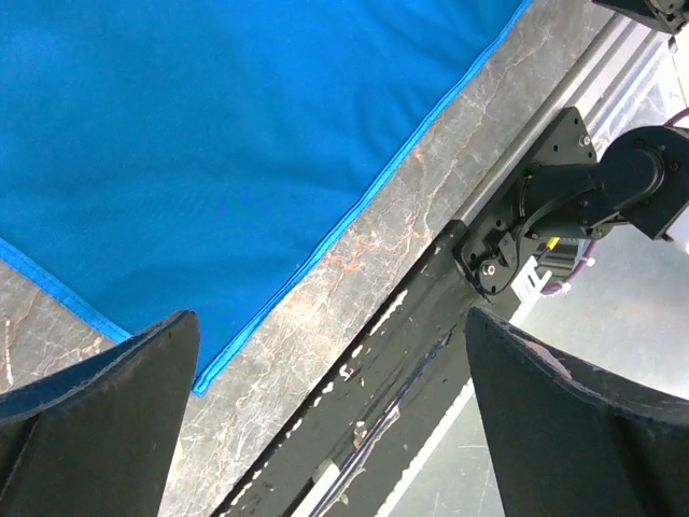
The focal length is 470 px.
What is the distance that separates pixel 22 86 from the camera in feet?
0.72

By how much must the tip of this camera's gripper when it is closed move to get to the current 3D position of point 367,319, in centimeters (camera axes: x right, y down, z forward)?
(2.2, 2.6, 19.8)

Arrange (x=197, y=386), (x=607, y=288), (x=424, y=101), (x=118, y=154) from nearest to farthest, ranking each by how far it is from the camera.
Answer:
(x=118, y=154), (x=197, y=386), (x=424, y=101), (x=607, y=288)

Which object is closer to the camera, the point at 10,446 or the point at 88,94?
the point at 10,446

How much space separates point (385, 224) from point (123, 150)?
18.2 centimetres

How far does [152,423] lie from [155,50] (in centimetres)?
21.5

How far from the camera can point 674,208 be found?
30.1 centimetres

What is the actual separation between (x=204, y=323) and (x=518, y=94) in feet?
1.07

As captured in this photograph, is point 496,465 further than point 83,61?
No

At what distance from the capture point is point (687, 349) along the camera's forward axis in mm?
647

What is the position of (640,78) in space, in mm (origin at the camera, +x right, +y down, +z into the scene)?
(321, -196, 508)

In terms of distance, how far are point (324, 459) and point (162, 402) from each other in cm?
25.2

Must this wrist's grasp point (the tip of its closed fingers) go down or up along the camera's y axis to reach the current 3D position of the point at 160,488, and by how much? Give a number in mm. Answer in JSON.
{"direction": "down", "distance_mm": 39}

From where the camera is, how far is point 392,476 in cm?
37.3

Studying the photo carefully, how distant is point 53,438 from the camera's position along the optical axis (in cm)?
7.1

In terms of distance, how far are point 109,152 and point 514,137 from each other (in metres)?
0.33

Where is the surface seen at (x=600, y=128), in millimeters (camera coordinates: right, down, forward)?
(260, -132, 476)

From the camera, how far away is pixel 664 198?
306mm

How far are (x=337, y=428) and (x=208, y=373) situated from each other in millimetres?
113

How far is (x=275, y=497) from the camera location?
1.049ft

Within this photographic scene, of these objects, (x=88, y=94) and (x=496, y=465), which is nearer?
(x=496, y=465)

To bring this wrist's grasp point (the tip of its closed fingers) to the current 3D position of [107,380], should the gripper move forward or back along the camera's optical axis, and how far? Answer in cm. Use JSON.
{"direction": "back", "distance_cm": 6.1}

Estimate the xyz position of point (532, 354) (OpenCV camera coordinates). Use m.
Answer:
(0.041, 0.021, 0.102)

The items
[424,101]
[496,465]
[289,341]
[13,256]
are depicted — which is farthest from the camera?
[424,101]

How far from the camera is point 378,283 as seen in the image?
0.35 m

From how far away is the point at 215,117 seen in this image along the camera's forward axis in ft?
0.89

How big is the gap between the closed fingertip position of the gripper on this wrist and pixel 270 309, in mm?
159
